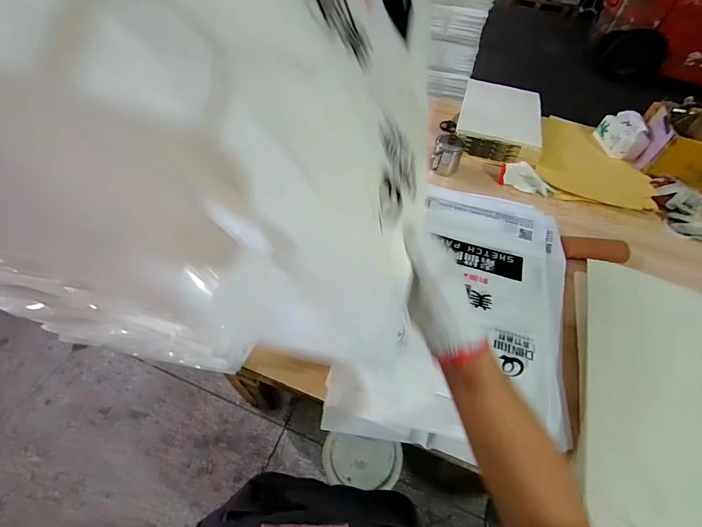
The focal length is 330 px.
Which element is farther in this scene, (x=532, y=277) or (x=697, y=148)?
(x=697, y=148)

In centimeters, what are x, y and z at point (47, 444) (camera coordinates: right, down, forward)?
(-108.2, 64.3, 123.9)

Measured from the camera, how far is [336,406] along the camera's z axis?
615 millimetres

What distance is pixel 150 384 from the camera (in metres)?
1.391

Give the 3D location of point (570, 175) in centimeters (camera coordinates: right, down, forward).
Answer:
(79.7, -32.0, 118.3)

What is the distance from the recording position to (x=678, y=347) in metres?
0.675

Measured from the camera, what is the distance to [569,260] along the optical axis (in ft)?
2.700

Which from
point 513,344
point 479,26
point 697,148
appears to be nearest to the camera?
point 513,344

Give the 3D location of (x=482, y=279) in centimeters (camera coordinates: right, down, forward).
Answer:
(31.1, 3.7, 77.8)

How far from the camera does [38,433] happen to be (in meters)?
1.255

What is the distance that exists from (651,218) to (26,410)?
7.314ft

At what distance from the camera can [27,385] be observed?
134.3 cm

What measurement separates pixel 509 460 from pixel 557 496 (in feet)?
0.143

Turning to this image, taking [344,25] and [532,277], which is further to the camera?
[532,277]

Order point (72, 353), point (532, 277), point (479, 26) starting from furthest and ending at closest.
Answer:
point (479, 26) → point (72, 353) → point (532, 277)

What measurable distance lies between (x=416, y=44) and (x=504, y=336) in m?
0.561

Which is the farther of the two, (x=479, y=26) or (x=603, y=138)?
(x=479, y=26)

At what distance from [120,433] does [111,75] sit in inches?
61.06

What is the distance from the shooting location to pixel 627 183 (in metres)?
1.005

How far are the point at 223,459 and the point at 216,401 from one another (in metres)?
0.204

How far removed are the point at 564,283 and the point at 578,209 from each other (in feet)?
1.094

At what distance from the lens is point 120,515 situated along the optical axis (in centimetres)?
114.2

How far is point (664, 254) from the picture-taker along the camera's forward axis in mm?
989
